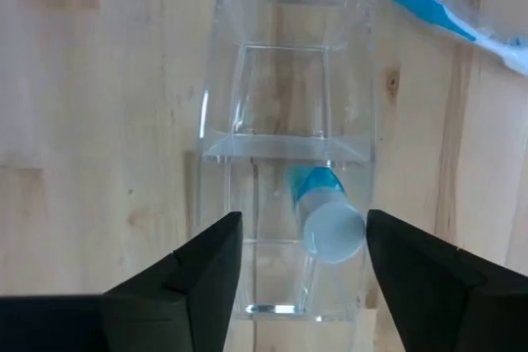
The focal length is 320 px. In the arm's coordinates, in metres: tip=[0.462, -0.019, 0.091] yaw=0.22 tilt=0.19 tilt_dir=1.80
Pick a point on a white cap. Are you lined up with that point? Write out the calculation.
White cap: pixel (333, 233)
Where the gripper would land: (311, 227)
Error right in the image ≈ 0.007 m
Error up in the image ≈ -0.002 m
Image right, in the arm's axes = (cos(yaw), sin(yaw)) = (cos(0.22), sin(0.22)) = (0.976, 0.218)
Image up, in the arm's axes = (-sin(yaw), cos(yaw)) = (-0.218, 0.976)
Move = error right × image right + error up × image up = 0.007 × (0.976, 0.218) + (-0.002) × (-0.218, 0.976) = (0.007, 0.000) m
New position = tip + move = (0.462, -0.019) + (0.007, 0.000) = (0.469, -0.019) m
Distance to move = √(0.007² + 0.000²) = 0.007 m
Lined up (within 0.02 m)? 0.007 < 0.02, so yes
